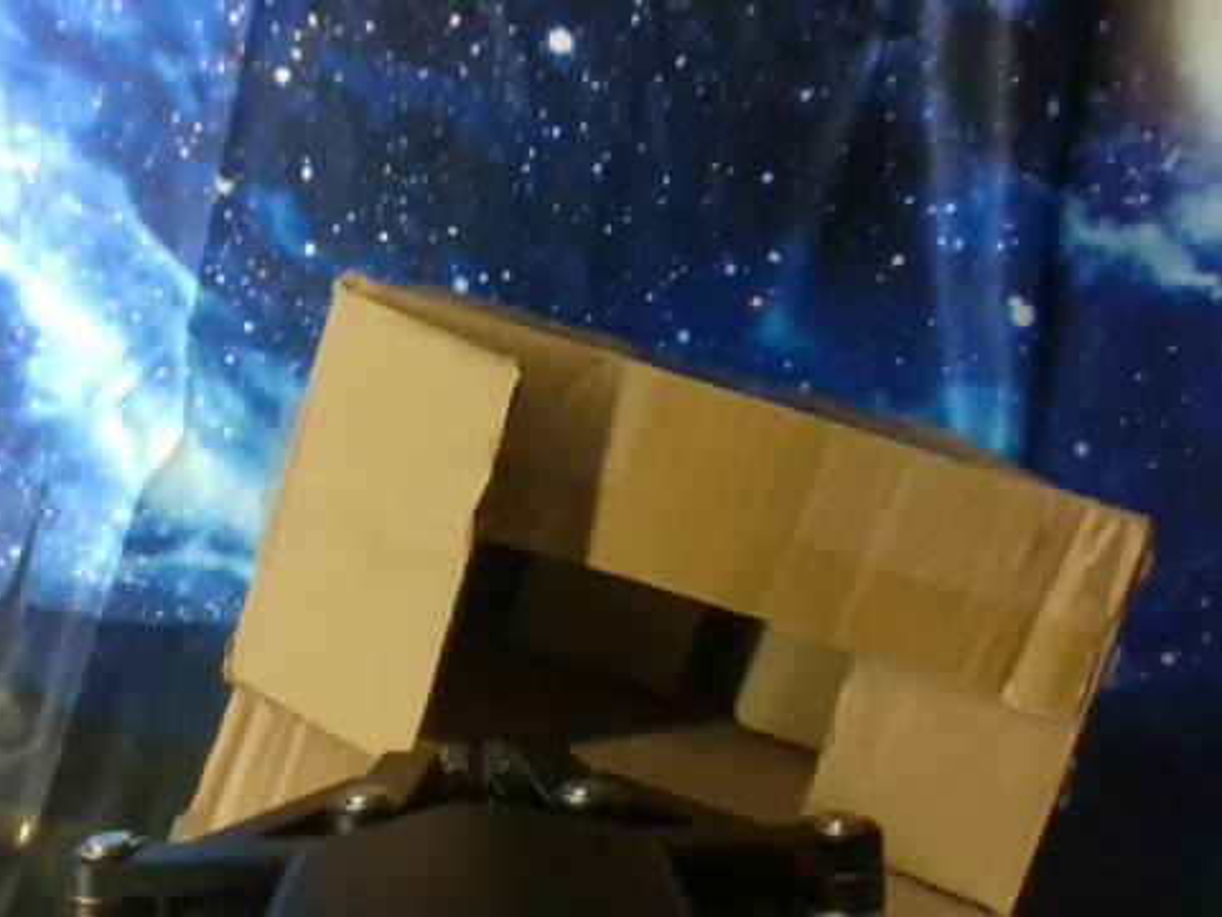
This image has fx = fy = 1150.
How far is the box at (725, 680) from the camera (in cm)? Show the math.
Physical span ≈ 20.9 cm
Endpoints: (259, 546), (1062, 777)
Span in the image = √((1062 − 259)² + (777 − 546)²) = 836 px
Depth = focal length × physical span / span in the image = 1150 × 20.9 / 836 = 28.8 cm
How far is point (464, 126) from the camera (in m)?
0.406
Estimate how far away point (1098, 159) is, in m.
0.399
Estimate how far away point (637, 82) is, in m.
0.401
